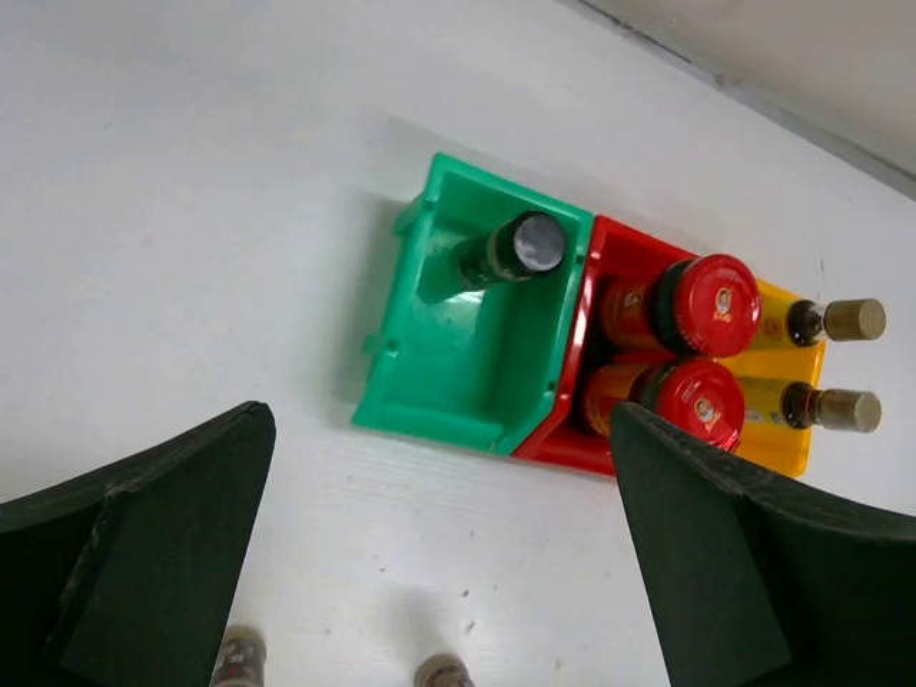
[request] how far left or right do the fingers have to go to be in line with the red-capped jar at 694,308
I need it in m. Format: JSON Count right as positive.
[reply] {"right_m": 0.15}
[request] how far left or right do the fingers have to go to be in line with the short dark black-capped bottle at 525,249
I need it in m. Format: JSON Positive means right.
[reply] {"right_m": 0.04}
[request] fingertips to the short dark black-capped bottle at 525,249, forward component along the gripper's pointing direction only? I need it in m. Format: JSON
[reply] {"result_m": 0.18}
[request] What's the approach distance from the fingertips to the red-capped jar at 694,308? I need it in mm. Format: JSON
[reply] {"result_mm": 153}
